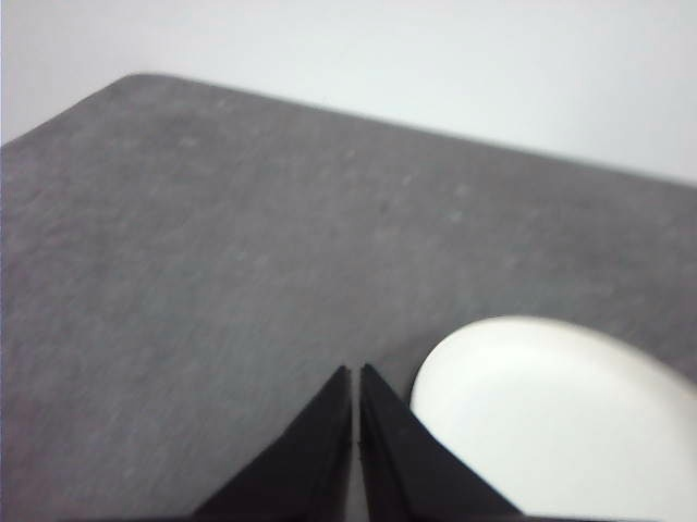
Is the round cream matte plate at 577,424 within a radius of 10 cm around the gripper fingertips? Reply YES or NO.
NO.
